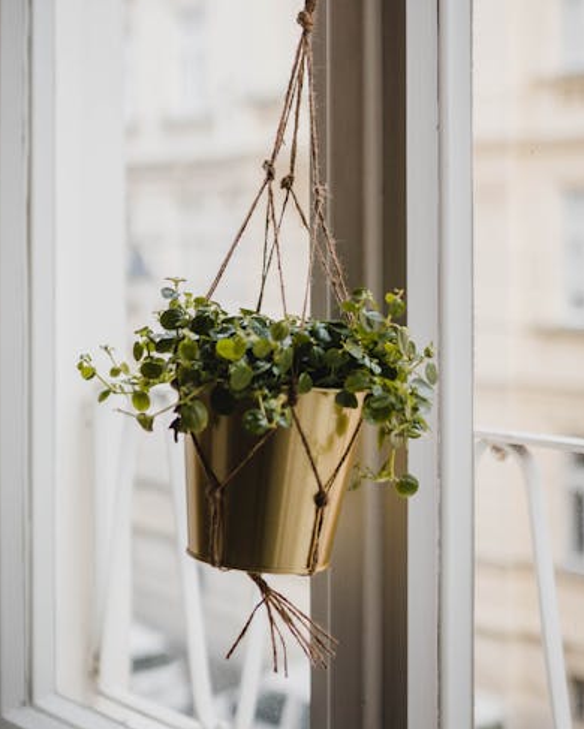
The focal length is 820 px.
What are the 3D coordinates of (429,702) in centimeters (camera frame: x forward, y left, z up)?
(87, -14, -35)

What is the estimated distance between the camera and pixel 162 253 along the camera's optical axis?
3.11 meters

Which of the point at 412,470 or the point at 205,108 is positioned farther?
the point at 205,108

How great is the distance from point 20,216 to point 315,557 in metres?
0.84

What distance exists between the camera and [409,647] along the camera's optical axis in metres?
0.86

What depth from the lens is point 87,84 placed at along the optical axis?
4.89ft

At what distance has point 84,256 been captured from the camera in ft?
4.97

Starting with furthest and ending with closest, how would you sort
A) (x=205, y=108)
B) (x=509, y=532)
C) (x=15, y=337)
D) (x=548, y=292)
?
(x=205, y=108) > (x=548, y=292) > (x=509, y=532) > (x=15, y=337)

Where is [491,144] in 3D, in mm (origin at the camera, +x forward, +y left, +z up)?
(1361, -332, 365)

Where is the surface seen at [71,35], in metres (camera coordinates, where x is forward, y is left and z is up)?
(1.46, 0.40, 0.59)

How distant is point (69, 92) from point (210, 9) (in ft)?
7.55

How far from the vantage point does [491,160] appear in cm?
135

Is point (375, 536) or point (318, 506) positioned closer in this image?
point (318, 506)

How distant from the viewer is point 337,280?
86cm

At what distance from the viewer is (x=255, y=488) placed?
664 millimetres

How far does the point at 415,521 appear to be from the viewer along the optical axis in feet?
2.82

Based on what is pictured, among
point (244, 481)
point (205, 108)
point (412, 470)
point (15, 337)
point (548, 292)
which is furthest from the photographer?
point (205, 108)

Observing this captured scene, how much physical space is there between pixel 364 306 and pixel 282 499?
7.4 inches

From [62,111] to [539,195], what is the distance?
2.09 meters

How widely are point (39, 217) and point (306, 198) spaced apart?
16.7 inches

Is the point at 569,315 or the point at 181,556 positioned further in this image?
the point at 569,315

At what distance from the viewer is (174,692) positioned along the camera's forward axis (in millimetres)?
2108

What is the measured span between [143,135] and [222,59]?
0.82 meters
